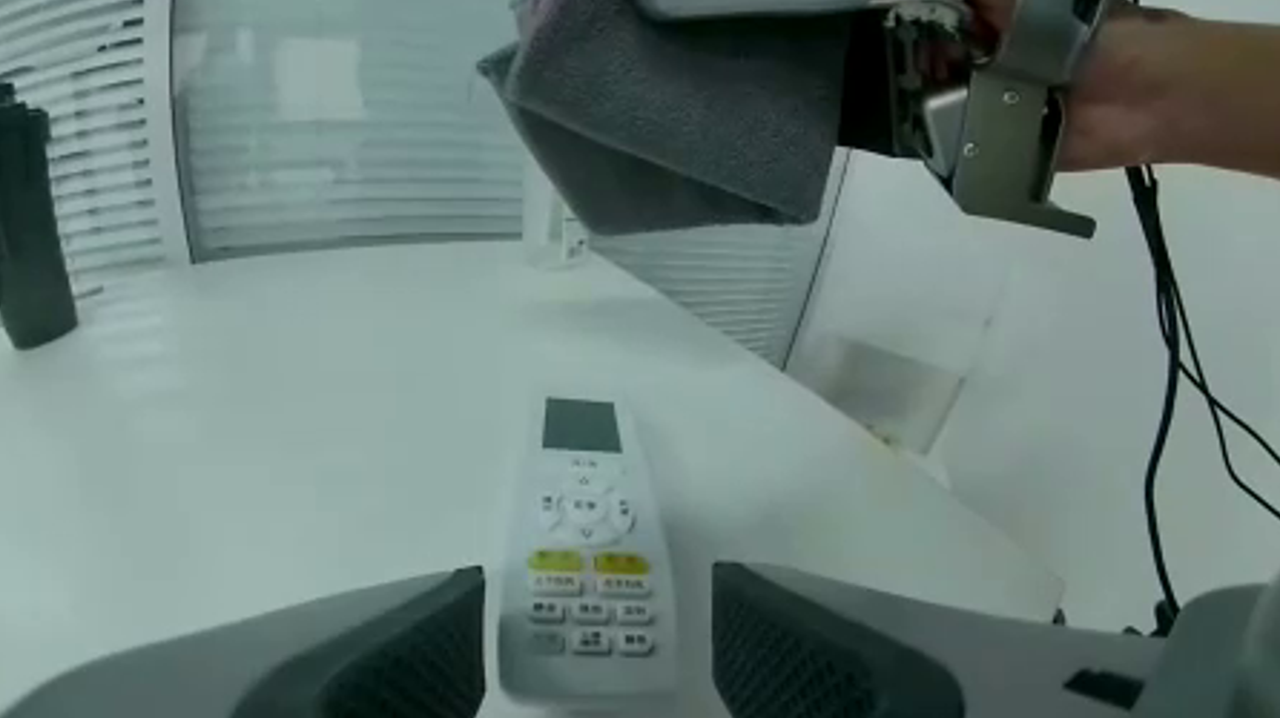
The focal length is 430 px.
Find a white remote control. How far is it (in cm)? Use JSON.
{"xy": [586, 630], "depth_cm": 9.9}
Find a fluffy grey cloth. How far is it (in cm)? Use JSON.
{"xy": [658, 124], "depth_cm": 14.0}
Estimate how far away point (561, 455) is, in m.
0.157
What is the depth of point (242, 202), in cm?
39.8
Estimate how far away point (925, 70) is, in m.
0.111
